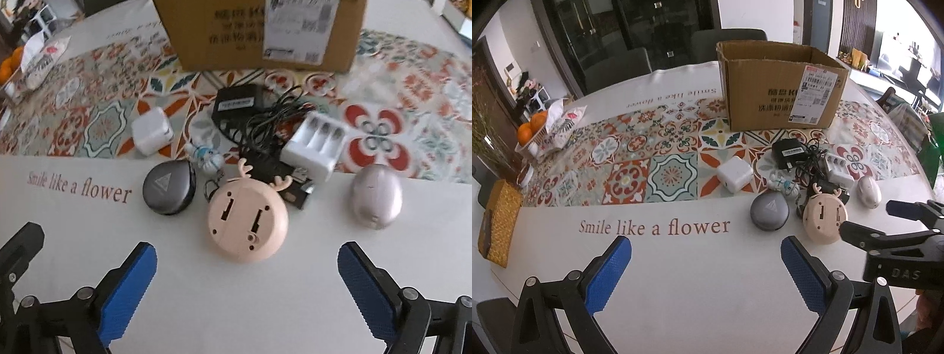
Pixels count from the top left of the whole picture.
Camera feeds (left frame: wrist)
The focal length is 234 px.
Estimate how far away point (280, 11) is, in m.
0.195
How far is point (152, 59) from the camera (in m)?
0.339
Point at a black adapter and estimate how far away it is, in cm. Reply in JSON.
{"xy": [237, 103], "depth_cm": 23.3}
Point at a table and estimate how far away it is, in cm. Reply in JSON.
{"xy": [243, 335], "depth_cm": 17.8}
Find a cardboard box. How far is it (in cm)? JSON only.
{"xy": [227, 24], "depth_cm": 22.0}
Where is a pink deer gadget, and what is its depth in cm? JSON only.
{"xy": [247, 219], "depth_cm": 18.2}
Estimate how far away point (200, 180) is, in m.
0.240
